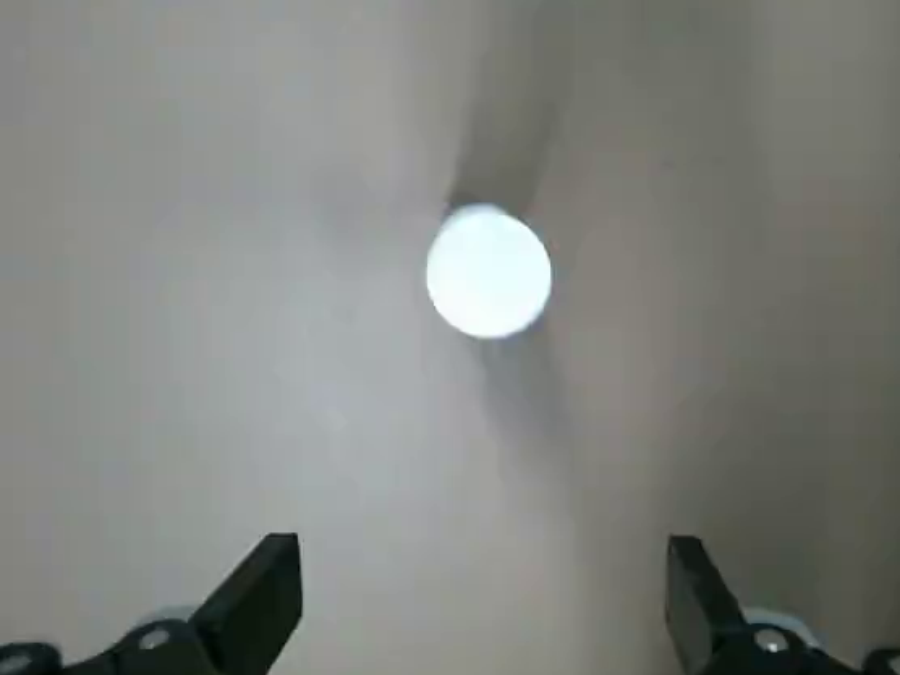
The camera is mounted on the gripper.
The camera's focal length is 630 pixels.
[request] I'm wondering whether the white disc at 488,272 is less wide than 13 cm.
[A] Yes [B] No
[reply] [A] Yes
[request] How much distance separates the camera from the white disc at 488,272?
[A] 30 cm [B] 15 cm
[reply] [A] 30 cm
